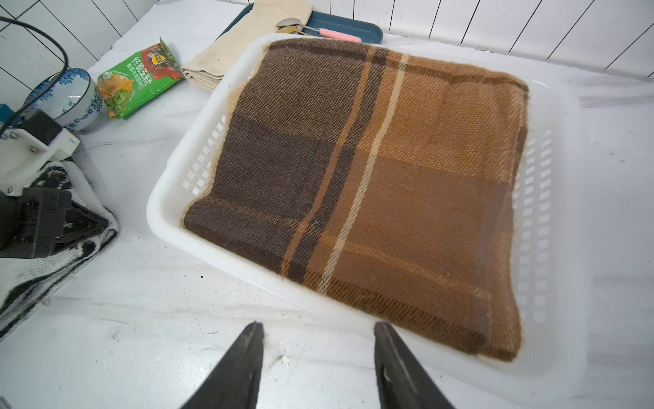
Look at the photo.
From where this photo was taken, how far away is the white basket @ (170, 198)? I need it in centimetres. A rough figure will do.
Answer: 23 cm.
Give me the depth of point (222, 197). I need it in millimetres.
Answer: 223 mm.
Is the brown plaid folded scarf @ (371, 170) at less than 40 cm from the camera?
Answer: Yes.
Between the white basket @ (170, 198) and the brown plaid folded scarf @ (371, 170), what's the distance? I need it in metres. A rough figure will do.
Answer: 0.20 m.
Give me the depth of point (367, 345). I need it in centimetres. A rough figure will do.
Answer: 24 cm.
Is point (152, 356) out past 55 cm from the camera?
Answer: No.
